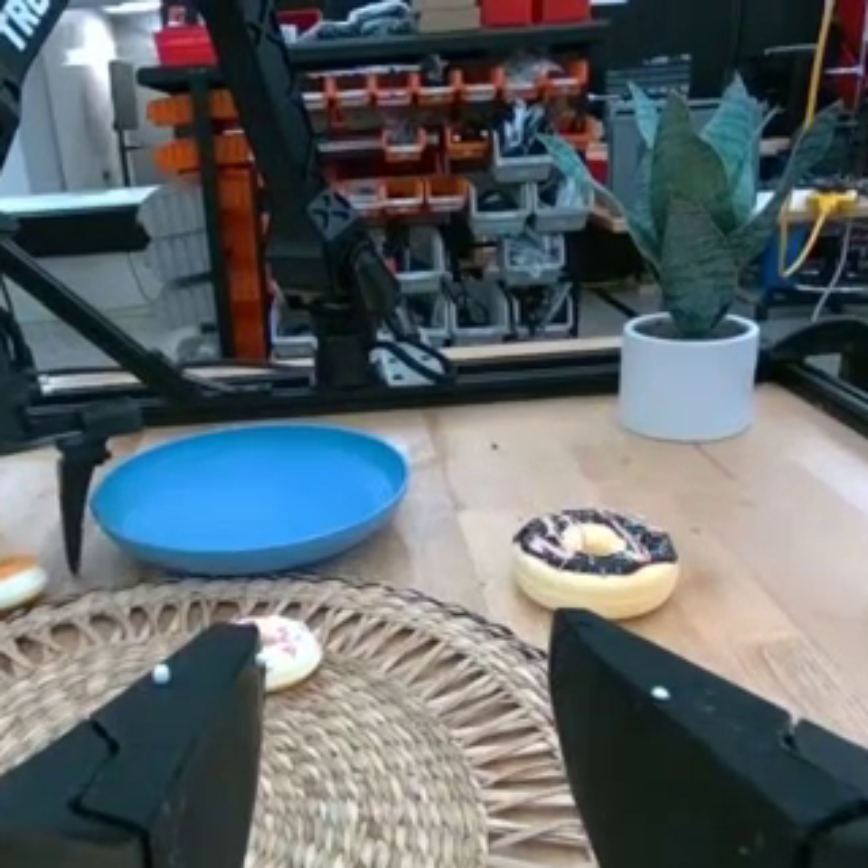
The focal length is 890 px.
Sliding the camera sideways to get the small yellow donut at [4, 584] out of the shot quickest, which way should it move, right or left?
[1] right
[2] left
1
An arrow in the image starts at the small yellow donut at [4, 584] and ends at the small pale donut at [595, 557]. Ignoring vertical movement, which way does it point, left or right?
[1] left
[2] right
2
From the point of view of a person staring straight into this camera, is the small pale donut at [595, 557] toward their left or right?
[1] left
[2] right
1
